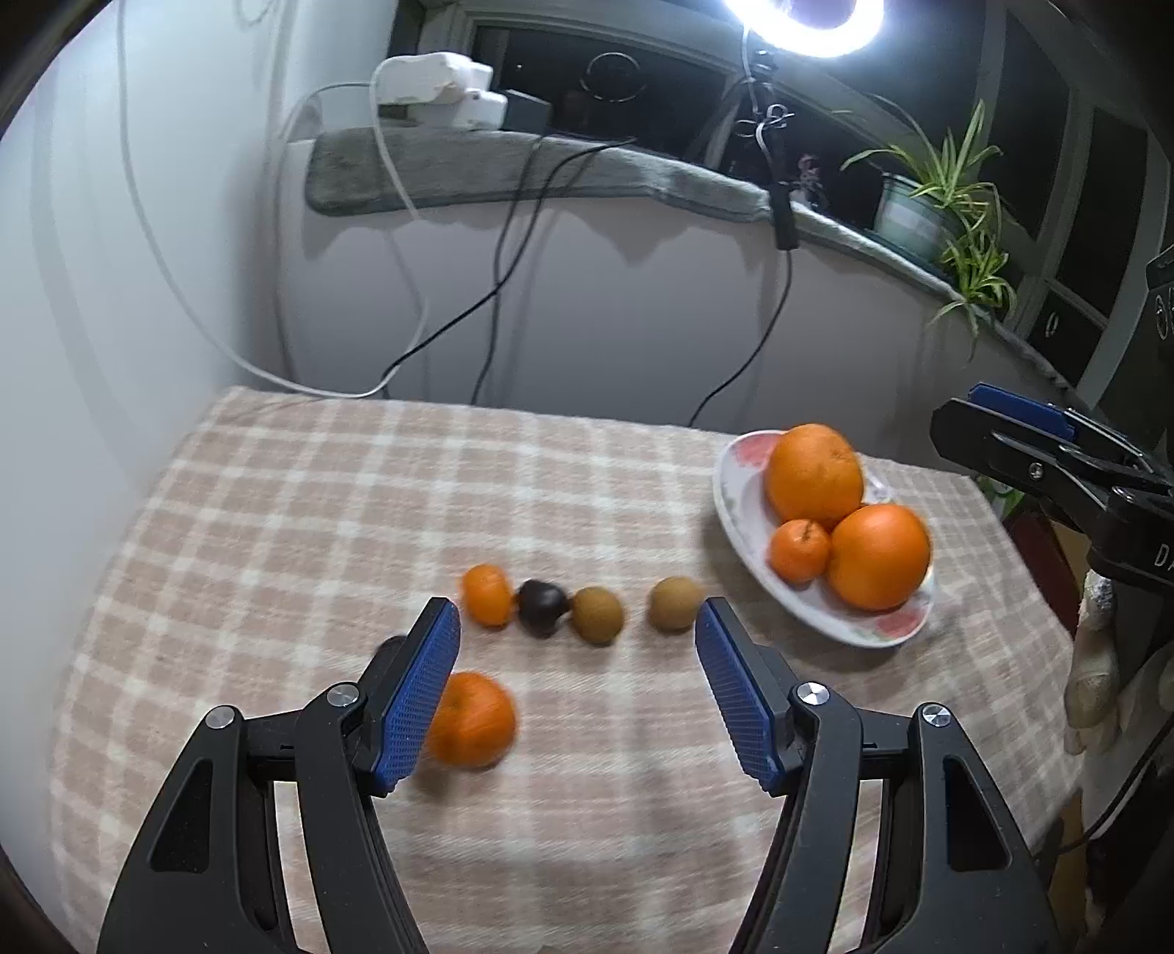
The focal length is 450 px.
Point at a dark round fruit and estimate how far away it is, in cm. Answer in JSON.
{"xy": [544, 604], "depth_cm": 19.7}
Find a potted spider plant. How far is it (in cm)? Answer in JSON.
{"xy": [915, 197], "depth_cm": 37.2}
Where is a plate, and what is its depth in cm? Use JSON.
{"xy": [735, 518], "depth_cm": 25.0}
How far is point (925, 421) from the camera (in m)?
0.562
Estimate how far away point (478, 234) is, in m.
0.357
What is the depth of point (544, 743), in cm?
16.7
